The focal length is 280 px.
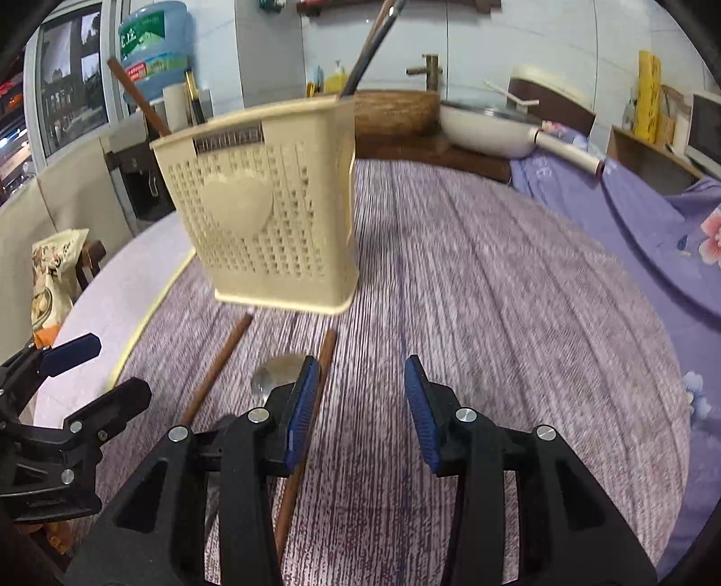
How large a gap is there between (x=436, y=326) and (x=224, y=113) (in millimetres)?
983

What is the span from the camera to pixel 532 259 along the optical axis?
263 millimetres

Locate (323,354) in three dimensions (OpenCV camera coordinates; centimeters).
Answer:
(-2.5, 4.4, 18.9)

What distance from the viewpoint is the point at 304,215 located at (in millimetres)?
162

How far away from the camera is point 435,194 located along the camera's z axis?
15.29 inches

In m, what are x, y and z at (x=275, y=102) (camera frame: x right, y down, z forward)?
(-0.314, -0.694, 0.818)

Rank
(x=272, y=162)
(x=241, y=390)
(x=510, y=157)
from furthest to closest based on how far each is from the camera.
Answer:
(x=510, y=157) → (x=241, y=390) → (x=272, y=162)

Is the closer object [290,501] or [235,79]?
[290,501]

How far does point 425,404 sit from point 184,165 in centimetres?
19.4

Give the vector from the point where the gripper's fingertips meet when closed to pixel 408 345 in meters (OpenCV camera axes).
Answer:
(0.033, 0.002, 0.065)

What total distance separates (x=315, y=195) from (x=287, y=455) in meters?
0.13

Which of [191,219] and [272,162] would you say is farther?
[191,219]

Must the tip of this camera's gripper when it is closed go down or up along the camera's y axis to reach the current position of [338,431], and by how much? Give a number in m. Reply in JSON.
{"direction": "down", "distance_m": 0.047}

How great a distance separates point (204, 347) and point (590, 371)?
0.31 metres

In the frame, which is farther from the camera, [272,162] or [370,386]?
[370,386]

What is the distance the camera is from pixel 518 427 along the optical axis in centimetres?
13.8

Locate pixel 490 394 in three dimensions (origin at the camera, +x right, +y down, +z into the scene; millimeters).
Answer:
(86, 68, 159)

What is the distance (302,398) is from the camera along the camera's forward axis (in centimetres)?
9.0

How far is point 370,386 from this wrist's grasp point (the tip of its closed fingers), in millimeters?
49

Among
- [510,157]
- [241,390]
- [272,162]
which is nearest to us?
[272,162]

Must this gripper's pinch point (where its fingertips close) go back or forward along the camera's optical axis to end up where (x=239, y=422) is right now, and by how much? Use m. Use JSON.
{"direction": "back", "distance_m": 0.059}

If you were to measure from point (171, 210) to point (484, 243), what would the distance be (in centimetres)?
91.9

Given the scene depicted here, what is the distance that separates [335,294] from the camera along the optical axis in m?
0.21

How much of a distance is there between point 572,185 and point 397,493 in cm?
65.8

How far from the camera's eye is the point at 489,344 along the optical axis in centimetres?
18.9

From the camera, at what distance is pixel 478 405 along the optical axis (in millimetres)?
155

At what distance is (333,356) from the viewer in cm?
19.1
